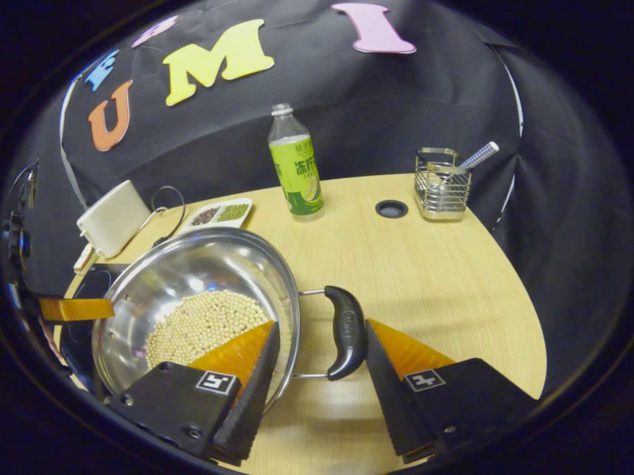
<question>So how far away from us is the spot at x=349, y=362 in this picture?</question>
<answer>10.7 cm</answer>
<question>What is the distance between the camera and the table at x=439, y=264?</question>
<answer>23.3 cm</answer>
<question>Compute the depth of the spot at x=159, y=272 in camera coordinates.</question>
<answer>23.1 cm</answer>
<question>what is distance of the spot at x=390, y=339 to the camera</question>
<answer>10.5 cm</answer>
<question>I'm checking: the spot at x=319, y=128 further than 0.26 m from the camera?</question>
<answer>yes</answer>
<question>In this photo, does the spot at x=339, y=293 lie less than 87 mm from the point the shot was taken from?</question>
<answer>no</answer>
